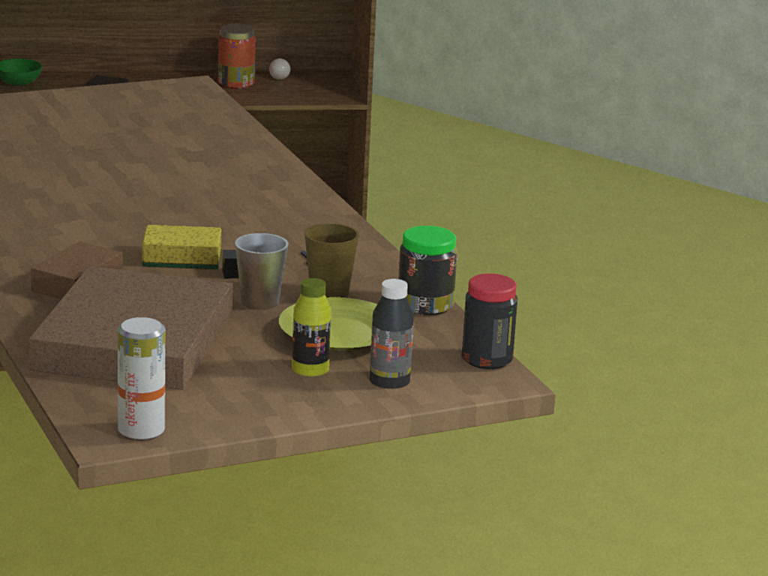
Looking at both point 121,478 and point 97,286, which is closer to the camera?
point 121,478

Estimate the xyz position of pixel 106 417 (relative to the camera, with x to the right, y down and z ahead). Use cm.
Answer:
(-32.2, 15.0, 257.5)

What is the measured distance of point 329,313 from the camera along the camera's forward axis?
2.68m

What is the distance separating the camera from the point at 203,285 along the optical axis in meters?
2.83

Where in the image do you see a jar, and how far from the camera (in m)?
(429, 268), 2.849 m

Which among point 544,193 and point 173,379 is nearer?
point 173,379

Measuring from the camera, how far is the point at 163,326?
249.7cm

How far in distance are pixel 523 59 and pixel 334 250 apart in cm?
314.9

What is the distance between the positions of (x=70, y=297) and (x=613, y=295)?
243.3cm

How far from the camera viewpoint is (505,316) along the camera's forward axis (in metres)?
2.71

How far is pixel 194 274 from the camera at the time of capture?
2.97 metres

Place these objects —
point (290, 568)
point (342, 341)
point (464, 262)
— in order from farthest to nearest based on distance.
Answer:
point (464, 262) → point (290, 568) → point (342, 341)

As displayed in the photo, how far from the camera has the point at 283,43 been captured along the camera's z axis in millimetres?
4580

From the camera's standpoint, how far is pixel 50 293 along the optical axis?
2880 mm

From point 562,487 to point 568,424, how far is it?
0.871ft

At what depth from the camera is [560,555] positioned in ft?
12.97

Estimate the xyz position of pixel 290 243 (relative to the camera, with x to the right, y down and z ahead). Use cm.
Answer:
(-13.0, -6.2, 308.5)

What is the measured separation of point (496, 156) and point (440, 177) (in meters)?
0.23
